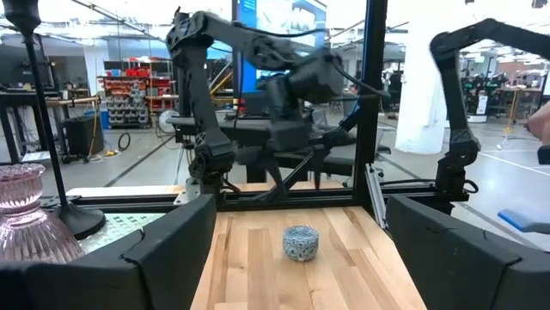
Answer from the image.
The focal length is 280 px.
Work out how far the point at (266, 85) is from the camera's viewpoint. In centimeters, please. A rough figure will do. I'd say 47cm.
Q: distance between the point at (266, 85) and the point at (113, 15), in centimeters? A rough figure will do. Best guess: 550cm.
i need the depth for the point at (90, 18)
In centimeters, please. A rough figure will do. I'd say 461cm.
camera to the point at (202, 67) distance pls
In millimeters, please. Close to 603mm.
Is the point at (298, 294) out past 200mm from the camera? yep
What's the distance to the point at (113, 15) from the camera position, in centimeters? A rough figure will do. Close to 465cm.
